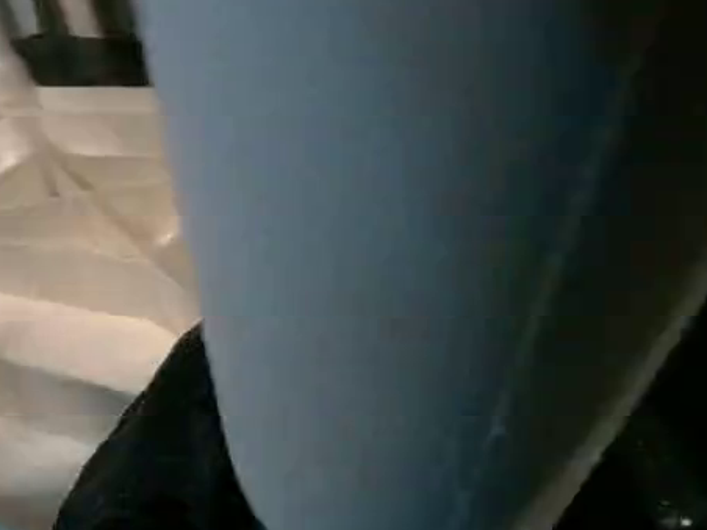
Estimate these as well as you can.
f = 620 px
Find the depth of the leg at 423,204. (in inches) about 1.7 in
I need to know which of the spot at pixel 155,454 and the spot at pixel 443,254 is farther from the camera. the spot at pixel 155,454
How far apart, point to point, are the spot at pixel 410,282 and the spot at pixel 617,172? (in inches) about 0.6 in
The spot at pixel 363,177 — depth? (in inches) about 1.7 in
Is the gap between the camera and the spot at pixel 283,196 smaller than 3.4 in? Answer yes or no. yes
